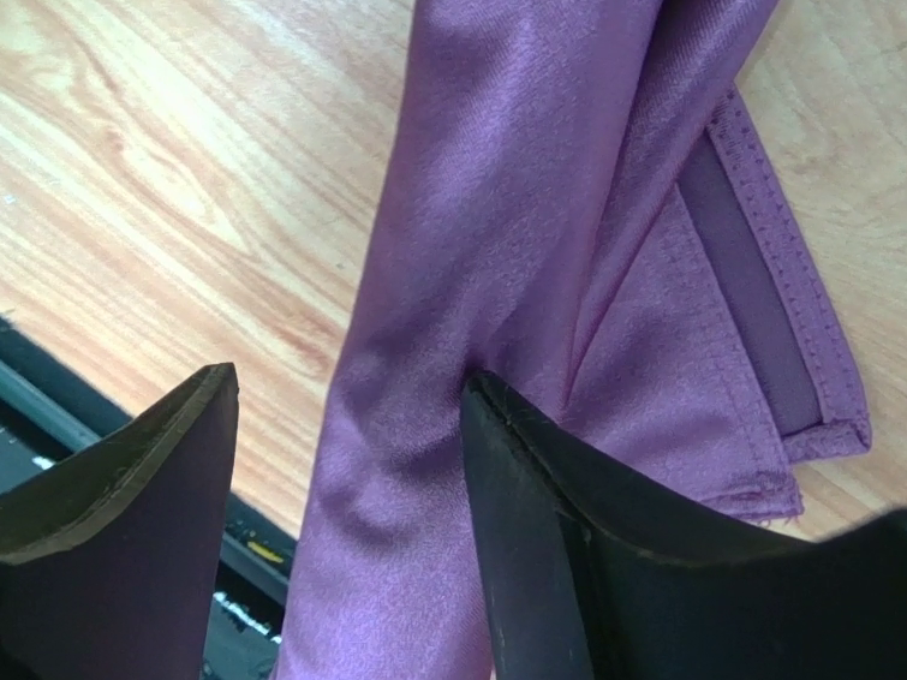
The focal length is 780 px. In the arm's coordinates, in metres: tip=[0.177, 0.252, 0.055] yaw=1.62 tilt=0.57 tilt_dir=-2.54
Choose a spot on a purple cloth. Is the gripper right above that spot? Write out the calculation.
Purple cloth: pixel (586, 260)
Spot straight below the gripper: (355, 372)
Gap right in the image ≈ 0.041 m
Gap up in the image ≈ 0.024 m
Image right, in the arm's axes = (cos(yaw), sin(yaw)) = (cos(1.62), sin(1.62)) = (-0.049, 0.999)
Image up, in the arm's axes = (-sin(yaw), cos(yaw)) = (-0.999, -0.049)
Move = gap right * image right + gap up * image up = 0.041 * (-0.049, 0.999) + 0.024 * (-0.999, -0.049) = (-0.026, 0.040) m
Goal = tip + move = (0.177, 0.252) + (-0.026, 0.040) = (0.151, 0.292) m
Distance to move = sqrt((-0.026)^2 + 0.040^2) = 0.048 m
Lined up (within 0.02 m)? 0.048 >= 0.02, so no
